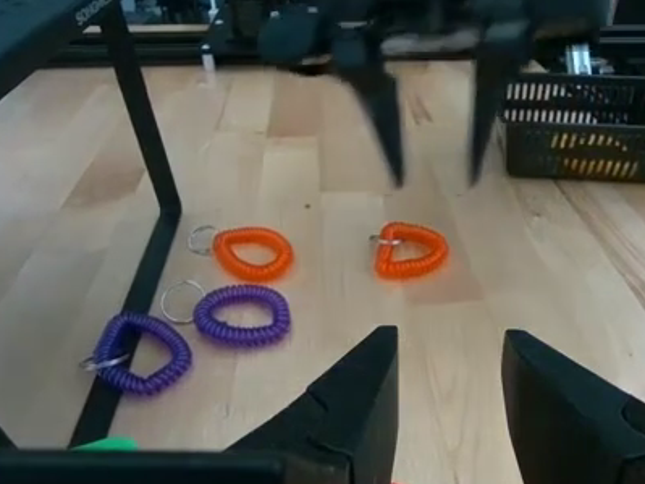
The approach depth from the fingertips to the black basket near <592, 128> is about 0.306 meters.
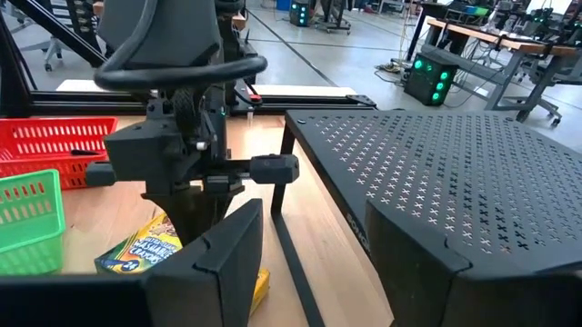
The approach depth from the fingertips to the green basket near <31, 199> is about 0.201 meters.
